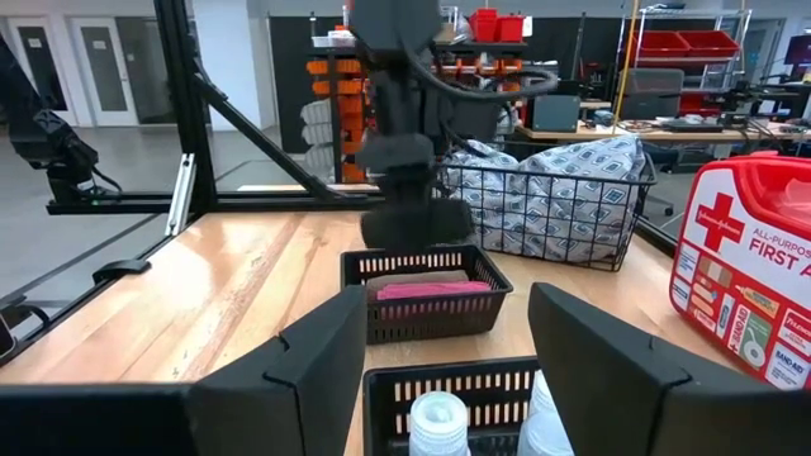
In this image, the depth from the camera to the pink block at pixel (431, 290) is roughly 38.5 centimeters.
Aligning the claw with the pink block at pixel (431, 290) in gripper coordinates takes 0.9 centimeters to the right and 12.9 centimeters down.
